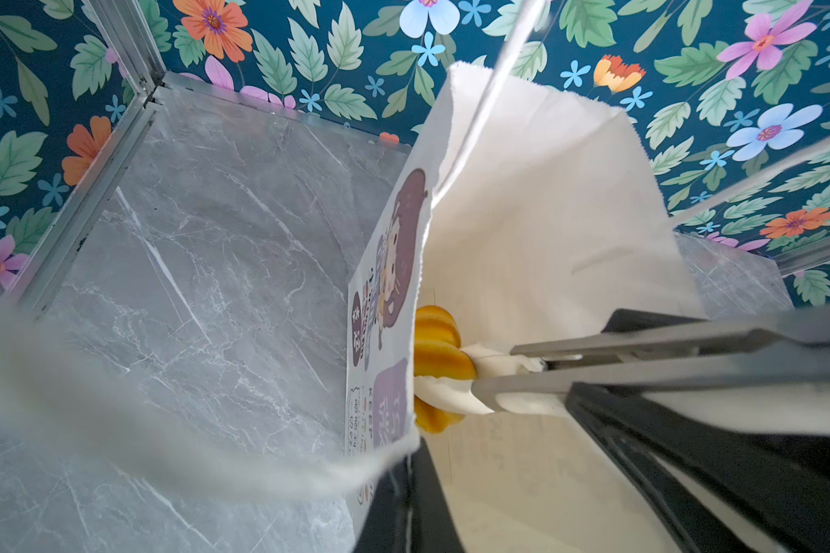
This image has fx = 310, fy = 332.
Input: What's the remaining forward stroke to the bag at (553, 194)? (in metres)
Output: 0.134
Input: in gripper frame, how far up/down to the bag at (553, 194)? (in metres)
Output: up by 0.044
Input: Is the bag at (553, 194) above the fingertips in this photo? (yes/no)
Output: Yes.
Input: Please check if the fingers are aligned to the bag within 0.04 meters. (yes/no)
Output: No.
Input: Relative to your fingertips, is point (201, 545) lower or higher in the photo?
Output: Lower.
